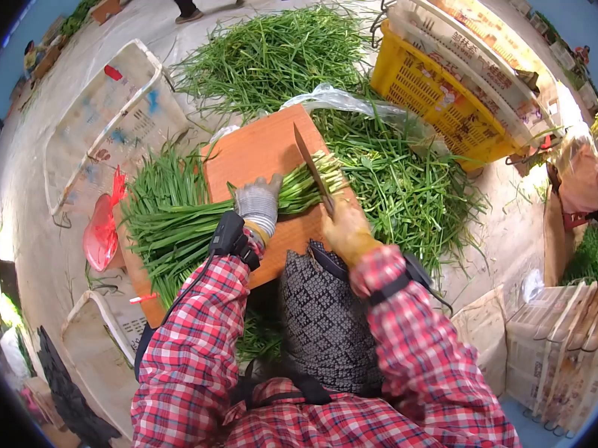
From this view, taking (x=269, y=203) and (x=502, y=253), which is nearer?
(x=269, y=203)

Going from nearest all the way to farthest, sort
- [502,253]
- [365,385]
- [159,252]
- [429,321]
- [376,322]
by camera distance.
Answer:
[429,321]
[376,322]
[365,385]
[159,252]
[502,253]

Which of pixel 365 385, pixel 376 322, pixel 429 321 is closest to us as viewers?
pixel 429 321

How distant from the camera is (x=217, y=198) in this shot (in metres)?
0.488

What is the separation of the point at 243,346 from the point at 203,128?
2.763 ft

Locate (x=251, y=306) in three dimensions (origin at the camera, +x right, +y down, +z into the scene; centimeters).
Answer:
(-14.8, 25.4, 66.7)

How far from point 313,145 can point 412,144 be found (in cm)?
31.8

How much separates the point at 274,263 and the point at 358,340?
0.228 metres

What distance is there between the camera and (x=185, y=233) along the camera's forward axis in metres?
0.400

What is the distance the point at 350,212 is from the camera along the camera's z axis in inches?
14.17

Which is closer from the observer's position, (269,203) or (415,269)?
(415,269)

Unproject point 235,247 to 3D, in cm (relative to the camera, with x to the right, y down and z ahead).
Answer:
(-9.1, 3.5, 32.3)

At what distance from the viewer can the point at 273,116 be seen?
1.653ft

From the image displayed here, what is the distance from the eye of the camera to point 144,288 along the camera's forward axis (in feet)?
1.505

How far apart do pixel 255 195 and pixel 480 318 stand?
103.9 cm

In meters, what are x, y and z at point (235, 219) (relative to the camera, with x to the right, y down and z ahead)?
(-0.094, -0.006, 0.329)

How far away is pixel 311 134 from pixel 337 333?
1.385 feet

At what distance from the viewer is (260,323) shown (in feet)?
2.162

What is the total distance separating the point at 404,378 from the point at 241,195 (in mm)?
398

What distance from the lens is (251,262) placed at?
1.170 feet

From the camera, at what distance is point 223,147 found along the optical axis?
50.0 centimetres

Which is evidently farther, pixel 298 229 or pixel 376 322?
pixel 298 229

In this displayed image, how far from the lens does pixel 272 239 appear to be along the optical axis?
48.4cm
